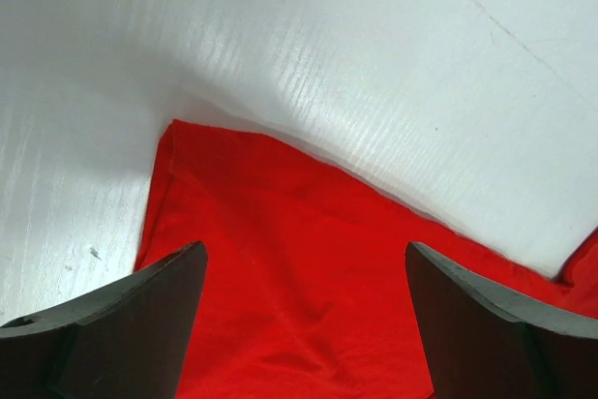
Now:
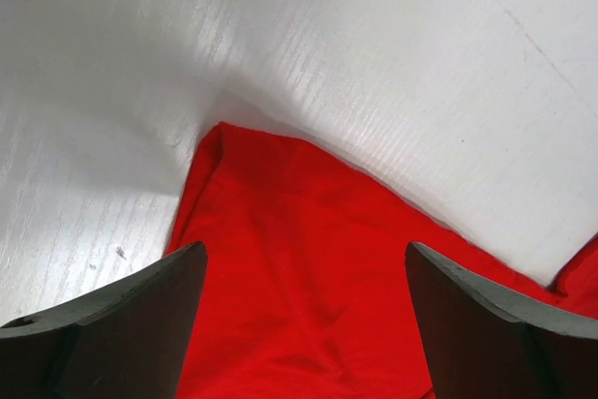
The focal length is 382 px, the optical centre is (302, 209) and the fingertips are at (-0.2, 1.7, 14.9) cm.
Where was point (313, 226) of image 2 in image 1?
[286, 221]
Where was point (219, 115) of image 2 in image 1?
[173, 112]
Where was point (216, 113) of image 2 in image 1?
[171, 111]
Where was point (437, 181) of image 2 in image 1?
[415, 171]
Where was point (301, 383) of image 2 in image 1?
[294, 381]
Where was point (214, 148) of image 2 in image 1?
[172, 146]
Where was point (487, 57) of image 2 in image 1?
[451, 42]
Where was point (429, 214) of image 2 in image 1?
[409, 206]
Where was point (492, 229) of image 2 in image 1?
[481, 219]
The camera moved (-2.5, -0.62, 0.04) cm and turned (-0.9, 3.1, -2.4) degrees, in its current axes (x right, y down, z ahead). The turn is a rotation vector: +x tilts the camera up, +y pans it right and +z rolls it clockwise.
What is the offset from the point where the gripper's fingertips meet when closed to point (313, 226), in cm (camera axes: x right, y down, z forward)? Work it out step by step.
Same point in image 1: (286, 221)
Lens distortion: small
Corrected for the turn = (286, 221) rotated by (0.9, -3.1, 2.4) degrees = (265, 214)
Disparity in x = 265 - 313 = -48 px
Pixels from centre = 265 - 302 = -37 px
Depth = (focal length * move right - pixels from centre * move ahead) / disparity = (382 * (-2.5) - (-37) * 0.04) / (-48) = (-955 - (-1.48)) / (-48) = -953.52 / (-48) = 19.9 cm
Right of the camera = (x - centre x) * depth / focal length = (313 - 302) * 19.9 / 382 = 0.6 cm
Down from the camera = (y - centre y) * depth / focal length = (226 - 209) * 19.9 / 382 = 0.9 cm
Offset = (right, down, depth) - fingertips = (0.6, 0.9, 19.9) - (-0.2, 1.7, 14.9) = (0.8, -0.8, 5.0) cm
Between the fingers? no
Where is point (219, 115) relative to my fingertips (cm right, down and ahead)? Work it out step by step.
Same point in image 1: (173, 112)
Lens distortion: small
Corrected for the turn = (173, 112) rotated by (0.9, -3.1, 2.4) degrees = (153, 98)
Disparity in x = 153 - 219 = -66 px
Pixels from centre = 153 - 302 = -149 px
Depth = (focal length * move right - pixels from centre * move ahead) / disparity = (382 * (-2.5) - (-149) * 0.04) / (-66) = (-955 - (-5.96)) / (-66) = -949.04 / (-66) = 14.4 cm
Right of the camera = (x - centre x) * depth / focal length = (219 - 302) * 14.4 / 382 = -3.1 cm
Down from the camera = (y - centre y) * depth / focal length = (115 - 209) * 14.4 / 382 = -3.5 cm
Offset = (right, down, depth) - fingertips = (-3.1, -3.5, 14.4) - (-0.2, 1.7, 14.9) = (-2.9, -5.2, -0.5) cm
Between the fingers? no
